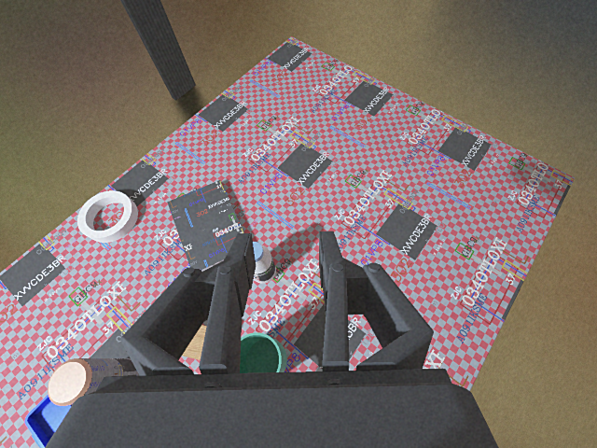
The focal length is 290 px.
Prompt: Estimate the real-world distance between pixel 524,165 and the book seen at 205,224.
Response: 69.8 centimetres

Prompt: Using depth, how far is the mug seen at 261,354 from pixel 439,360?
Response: 29.8 centimetres

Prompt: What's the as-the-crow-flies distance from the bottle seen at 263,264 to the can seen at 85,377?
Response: 26.5 centimetres

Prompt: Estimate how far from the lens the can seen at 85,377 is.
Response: 37.1 centimetres

